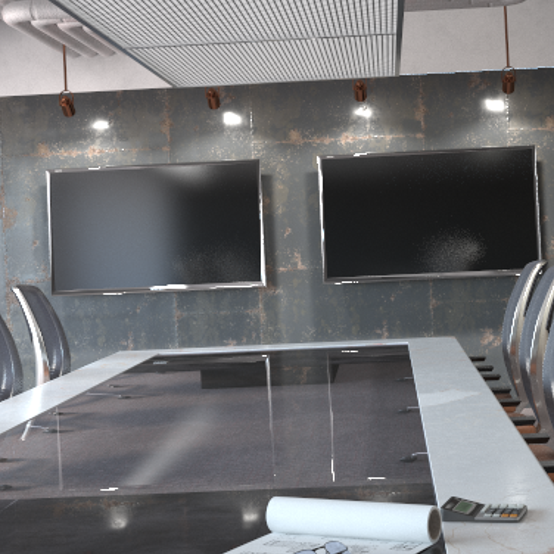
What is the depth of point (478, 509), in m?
2.65
